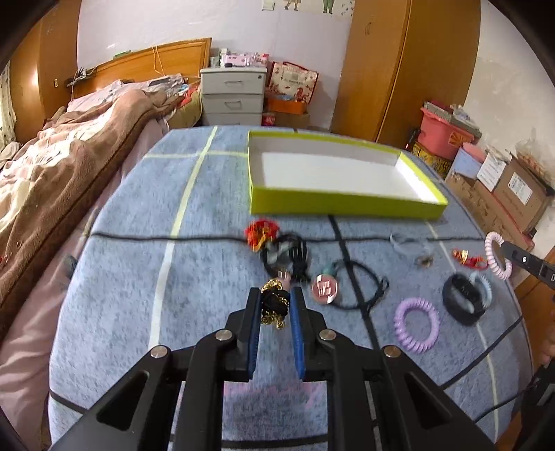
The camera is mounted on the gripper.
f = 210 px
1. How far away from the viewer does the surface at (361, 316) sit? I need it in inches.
Roughly 5.8 inches.
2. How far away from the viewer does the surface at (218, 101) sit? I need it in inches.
Roughly 42.1 inches.
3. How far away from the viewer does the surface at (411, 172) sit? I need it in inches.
Roughly 11.8 inches.
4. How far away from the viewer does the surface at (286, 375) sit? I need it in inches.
Roughly 4.5 inches.
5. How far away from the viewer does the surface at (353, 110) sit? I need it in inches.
Roughly 46.0 inches.
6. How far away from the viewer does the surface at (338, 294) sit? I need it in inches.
Roughly 6.3 inches.
